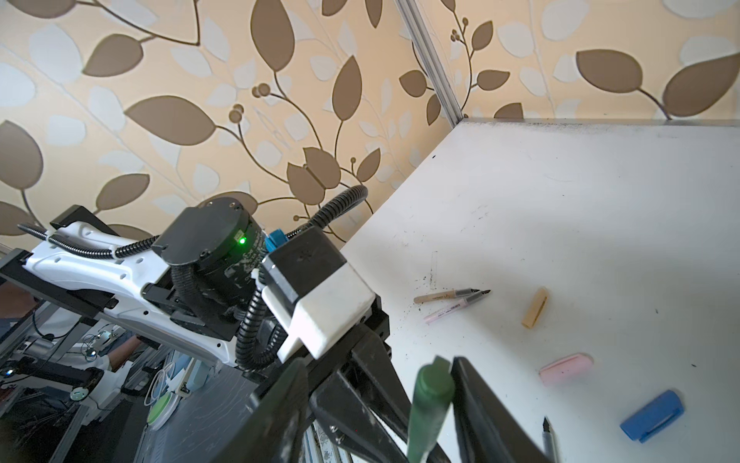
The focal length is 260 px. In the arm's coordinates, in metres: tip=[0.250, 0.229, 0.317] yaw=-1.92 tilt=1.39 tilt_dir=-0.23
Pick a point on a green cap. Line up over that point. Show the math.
Green cap: at (434, 381)
Going straight down, the gripper lands: below the picture
Gap right in the picture ~ 0.024 m
Gap up in the picture ~ -0.009 m (measured parallel to the ground, though from here the point appears above the landing spot)
Picture right, in the arm's axes = (cos(yaw), sin(yaw)) = (cos(-1.92), sin(-1.92)) = (-0.342, -0.940)
Picture up, in the arm's axes = (-sin(yaw), cos(yaw)) = (0.940, -0.342)
Move = gap right * picture right + gap up * picture up = 0.024 * (-0.342, -0.940) + (-0.009) * (0.940, -0.342) = (-0.017, -0.019) m
New position = tip + move = (0.250, 0.229) + (-0.017, -0.019) = (0.233, 0.210) m
Distance to move = sqrt((-0.017)**2 + (-0.019)**2) = 0.025 m
Lined up before the move (within 0.02 m)? 0.025 >= 0.02, so no
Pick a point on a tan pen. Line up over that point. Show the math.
Tan pen: at (444, 295)
Going straight down, the gripper lands: below the picture
Gap right in the picture ~ -0.047 m
Gap up in the picture ~ 0.240 m
Picture right, in the arm's axes = (cos(yaw), sin(yaw)) = (cos(-1.92), sin(-1.92)) = (-0.342, -0.940)
Picture up, in the arm's axes = (-sin(yaw), cos(yaw)) = (0.940, -0.342)
Move = gap right * picture right + gap up * picture up = -0.047 * (-0.342, -0.940) + 0.240 * (0.940, -0.342) = (0.242, -0.038) m
New position = tip + move = (0.250, 0.229) + (0.242, -0.038) = (0.492, 0.191) m
Distance to move = sqrt(0.242**2 + (-0.038)**2) = 0.245 m
Lined up before the move (within 0.02 m)? 0.245 >= 0.02, so no
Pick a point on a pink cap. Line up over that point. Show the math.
Pink cap: at (565, 367)
Going straight down, the gripper lands: below the picture
Gap right in the picture ~ 0.074 m
Gap up in the picture ~ 0.094 m
Picture right, in the arm's axes = (cos(yaw), sin(yaw)) = (cos(-1.92), sin(-1.92)) = (-0.342, -0.940)
Picture up, in the arm's axes = (-sin(yaw), cos(yaw)) = (0.940, -0.342)
Move = gap right * picture right + gap up * picture up = 0.074 * (-0.342, -0.940) + 0.094 * (0.940, -0.342) = (0.063, -0.102) m
New position = tip + move = (0.250, 0.229) + (0.063, -0.102) = (0.313, 0.127) m
Distance to move = sqrt(0.063**2 + (-0.102)**2) = 0.120 m
Lined up before the move (within 0.02 m)? 0.120 >= 0.02, so no
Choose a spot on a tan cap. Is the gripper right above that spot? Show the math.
Tan cap: at (535, 308)
Going straight down, the gripper lands: below the picture
Gap right in the picture ~ 0.074 m
Gap up in the picture ~ 0.170 m
Picture right, in the arm's axes = (cos(yaw), sin(yaw)) = (cos(-1.92), sin(-1.92)) = (-0.342, -0.940)
Picture up, in the arm's axes = (-sin(yaw), cos(yaw)) = (0.940, -0.342)
Move = gap right * picture right + gap up * picture up = 0.074 * (-0.342, -0.940) + 0.170 * (0.940, -0.342) = (0.134, -0.128) m
New position = tip + move = (0.250, 0.229) + (0.134, -0.128) = (0.384, 0.101) m
Distance to move = sqrt(0.134**2 + (-0.128)**2) = 0.185 m
Lined up (within 0.02 m)? 0.185 >= 0.02, so no
